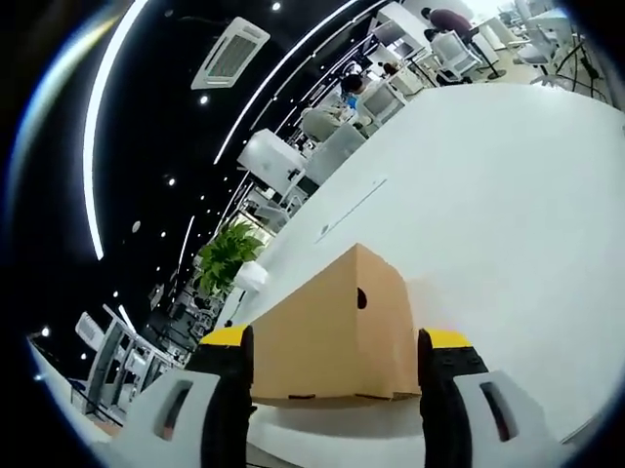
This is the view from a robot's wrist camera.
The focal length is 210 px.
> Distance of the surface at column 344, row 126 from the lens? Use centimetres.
The camera sees the surface at column 344, row 126 at a depth of 116.8 centimetres.
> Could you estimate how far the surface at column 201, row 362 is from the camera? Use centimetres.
The depth of the surface at column 201, row 362 is 6.4 centimetres.
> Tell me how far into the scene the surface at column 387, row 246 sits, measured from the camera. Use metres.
The estimated depth of the surface at column 387, row 246 from the camera is 0.341 metres.
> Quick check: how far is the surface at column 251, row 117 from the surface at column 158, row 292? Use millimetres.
A string stretched from the surface at column 251, row 117 to the surface at column 158, row 292 would measure 5541 millimetres.
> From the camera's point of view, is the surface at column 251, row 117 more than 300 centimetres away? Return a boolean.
True
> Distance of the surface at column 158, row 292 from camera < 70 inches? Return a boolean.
False
